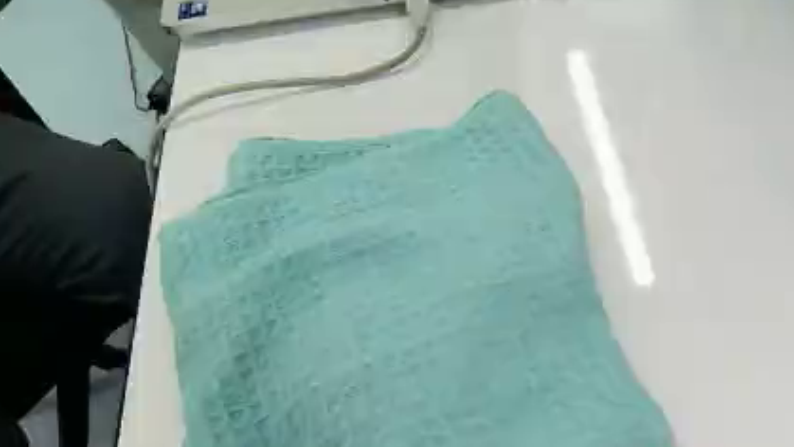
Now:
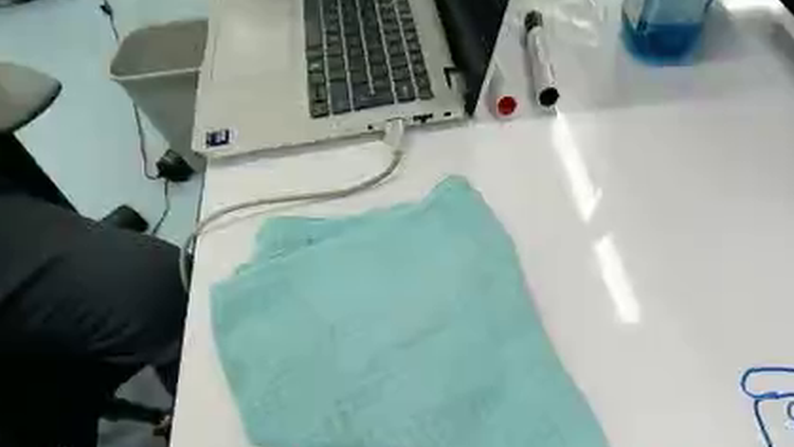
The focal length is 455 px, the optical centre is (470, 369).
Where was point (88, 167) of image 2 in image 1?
[74, 97]
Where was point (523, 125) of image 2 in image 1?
[582, 2]
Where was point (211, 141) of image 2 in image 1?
[184, 12]
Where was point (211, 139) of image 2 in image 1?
[185, 9]
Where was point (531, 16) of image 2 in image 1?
out of view
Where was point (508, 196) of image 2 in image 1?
[563, 86]
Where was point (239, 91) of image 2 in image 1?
out of view
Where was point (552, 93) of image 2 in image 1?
out of view
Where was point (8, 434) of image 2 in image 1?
out of view
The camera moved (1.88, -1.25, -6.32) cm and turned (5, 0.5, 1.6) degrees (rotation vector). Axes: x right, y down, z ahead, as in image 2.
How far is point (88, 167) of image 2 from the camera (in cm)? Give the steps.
Same point in image 1: (74, 97)
Lens distortion: too large to triangulate
Estimated depth ≈ 152.8 cm
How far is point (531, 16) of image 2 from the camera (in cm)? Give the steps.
Same point in image 1: out of view, so can't triangulate
Estimated depth ≈ 42.1 cm
